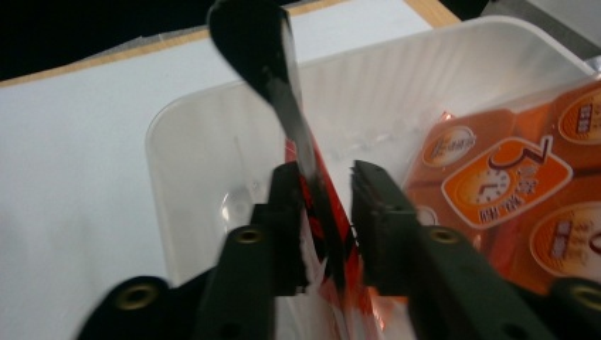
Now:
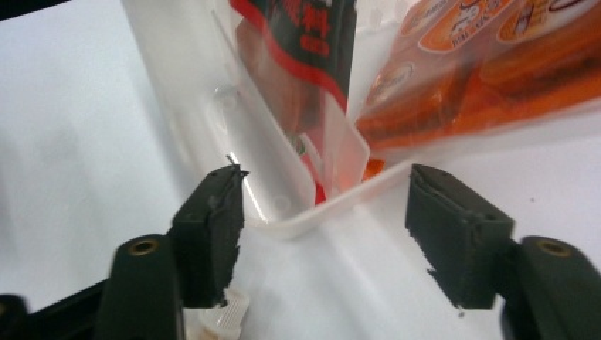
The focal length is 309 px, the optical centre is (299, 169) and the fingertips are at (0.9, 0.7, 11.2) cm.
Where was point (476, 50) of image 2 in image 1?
[507, 248]
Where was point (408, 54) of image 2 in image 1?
[431, 195]
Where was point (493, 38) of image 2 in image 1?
[527, 245]
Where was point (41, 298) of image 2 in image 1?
out of view
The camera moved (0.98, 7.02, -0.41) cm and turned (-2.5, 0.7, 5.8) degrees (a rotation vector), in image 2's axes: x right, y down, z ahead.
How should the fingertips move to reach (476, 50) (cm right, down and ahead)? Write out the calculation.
Match in image 1: (507, 248)
Lens distortion: small
Corrected for the turn = (507, 248) rotated by (2.5, -0.7, -5.8) degrees = (506, 212)
Disparity in y = 212 − 50 = 162 px
Pixels from centre = 212 − 169 = 43 px
Depth = (focal length × move down − pixels from centre × move ahead) / disparity = (309 × 7.02 − 43 × (-0.41)) / 162 = (2169.18 − (-17.63)) / 162 = 2186.81 / 162 = 13.5 cm
Right of the camera = (x − centre x) × depth / focal length = (476 − 299) × 13.5 / 309 = 7.7 cm
Down from the camera = (y − centre y) × depth / focal length = (50 − 169) × 13.5 / 309 = -5.2 cm
Offset = (right, down, depth) − fingertips = (7.7, -5.2, 13.5) − (0.9, 0.7, 11.2) = (6.8, -5.9, 2.3) cm
Between the fingers? no
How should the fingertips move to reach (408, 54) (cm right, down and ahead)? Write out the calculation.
Match in image 1: (431, 195)
Lens distortion: small
Corrected for the turn = (431, 195) rotated by (2.5, -0.7, -5.8) degrees = (428, 168)
Disparity in y = 168 − 54 = 114 px
Pixels from centre = 168 − 169 = -1 px
Depth = (focal length × move down − pixels from centre × move ahead) / disparity = (309 × 7.02 − (-1) × (-0.41)) / 114 = (2169.18 − 0.41) / 114 = 2168.77 / 114 = 19.0 cm
Right of the camera = (x − centre x) × depth / focal length = (408 − 299) × 19.0 / 309 = 6.7 cm
Down from the camera = (y − centre y) × depth / focal length = (54 − 169) × 19.0 / 309 = -7.1 cm
Offset = (right, down, depth) − fingertips = (6.7, -7.1, 19.0) − (0.9, 0.7, 11.2) = (5.8, -7.8, 7.8) cm
Between the fingers? no
